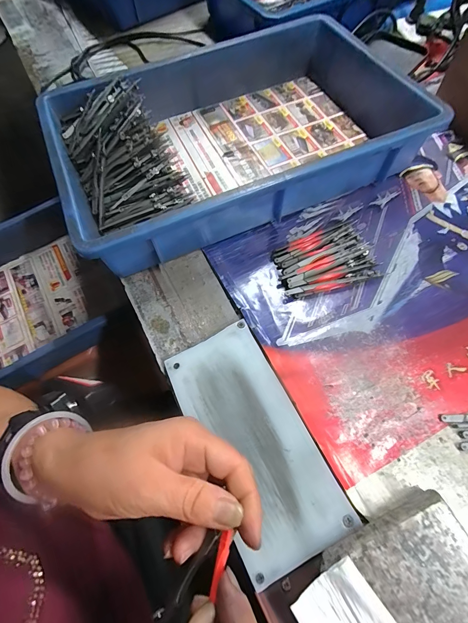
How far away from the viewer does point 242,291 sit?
1.135ft

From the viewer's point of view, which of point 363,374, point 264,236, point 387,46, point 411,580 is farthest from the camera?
point 387,46

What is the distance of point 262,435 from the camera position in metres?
0.276

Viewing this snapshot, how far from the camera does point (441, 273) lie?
35.0 cm

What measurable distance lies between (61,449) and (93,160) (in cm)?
33.5

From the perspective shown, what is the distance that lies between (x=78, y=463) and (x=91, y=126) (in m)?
0.393

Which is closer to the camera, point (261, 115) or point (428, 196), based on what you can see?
point (428, 196)

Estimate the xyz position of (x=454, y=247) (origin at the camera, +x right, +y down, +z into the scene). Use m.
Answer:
(0.257, -0.074, 0.363)

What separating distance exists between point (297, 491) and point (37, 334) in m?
0.499

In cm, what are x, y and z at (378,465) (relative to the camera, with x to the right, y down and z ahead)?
(12.3, 13.2, 26.6)

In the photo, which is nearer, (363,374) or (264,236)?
(363,374)

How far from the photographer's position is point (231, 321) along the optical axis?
1.094 ft

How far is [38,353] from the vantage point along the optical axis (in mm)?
448

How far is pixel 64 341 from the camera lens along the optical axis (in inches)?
17.90

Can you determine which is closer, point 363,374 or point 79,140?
point 363,374

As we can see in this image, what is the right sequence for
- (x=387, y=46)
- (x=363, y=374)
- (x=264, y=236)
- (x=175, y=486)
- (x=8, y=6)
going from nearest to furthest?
(x=175, y=486) → (x=363, y=374) → (x=264, y=236) → (x=387, y=46) → (x=8, y=6)

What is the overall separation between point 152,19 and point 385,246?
0.725 m

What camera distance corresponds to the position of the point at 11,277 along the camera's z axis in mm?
600

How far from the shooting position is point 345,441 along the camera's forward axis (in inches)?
10.81

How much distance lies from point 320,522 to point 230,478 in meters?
0.110

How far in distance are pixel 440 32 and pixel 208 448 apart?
2.342 feet

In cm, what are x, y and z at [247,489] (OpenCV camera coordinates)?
(0.8, 10.7, 18.7)

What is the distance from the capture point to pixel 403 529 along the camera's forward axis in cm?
22.8
